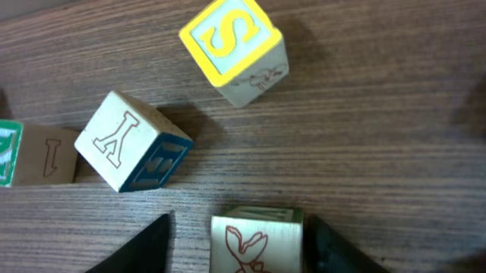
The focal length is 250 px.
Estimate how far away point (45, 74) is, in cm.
15.3
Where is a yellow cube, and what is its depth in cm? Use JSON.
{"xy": [231, 38], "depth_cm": 8.7}
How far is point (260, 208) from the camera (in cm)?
10.0
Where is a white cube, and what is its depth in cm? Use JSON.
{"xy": [134, 146], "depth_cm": 9.3}
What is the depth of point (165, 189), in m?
0.121
